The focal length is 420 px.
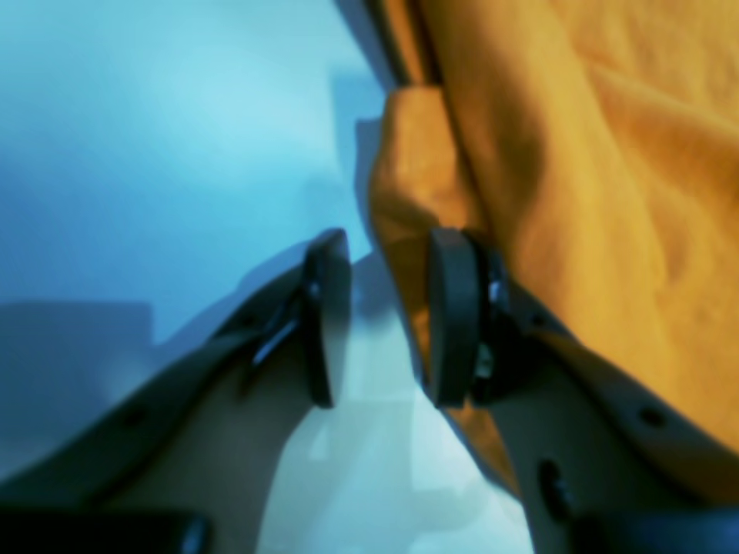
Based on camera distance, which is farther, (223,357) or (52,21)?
(52,21)

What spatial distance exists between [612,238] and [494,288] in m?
0.061

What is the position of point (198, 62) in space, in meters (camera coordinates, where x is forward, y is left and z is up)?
(0.115, 0.045, 0.057)

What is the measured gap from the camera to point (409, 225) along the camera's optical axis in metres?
0.117

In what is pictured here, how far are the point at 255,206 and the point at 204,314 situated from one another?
0.031m

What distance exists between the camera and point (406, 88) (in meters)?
0.117

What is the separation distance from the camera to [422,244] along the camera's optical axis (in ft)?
0.383

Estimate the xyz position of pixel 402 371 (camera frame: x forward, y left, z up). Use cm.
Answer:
(11.9, -1.0, -2.7)

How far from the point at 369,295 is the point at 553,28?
0.303ft

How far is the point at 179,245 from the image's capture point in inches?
4.42

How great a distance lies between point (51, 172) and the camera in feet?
0.360

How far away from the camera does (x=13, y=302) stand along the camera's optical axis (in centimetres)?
10.9

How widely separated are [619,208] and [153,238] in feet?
0.436

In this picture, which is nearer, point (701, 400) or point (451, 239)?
point (451, 239)

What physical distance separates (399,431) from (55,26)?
5.50 inches

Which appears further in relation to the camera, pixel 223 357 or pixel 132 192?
pixel 132 192

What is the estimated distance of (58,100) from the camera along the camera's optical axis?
0.110m

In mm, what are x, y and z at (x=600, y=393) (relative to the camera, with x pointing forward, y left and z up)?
(61, -35, -18)

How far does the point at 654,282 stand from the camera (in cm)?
13.4

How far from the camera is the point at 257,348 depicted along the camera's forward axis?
0.256ft

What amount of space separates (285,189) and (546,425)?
86 mm
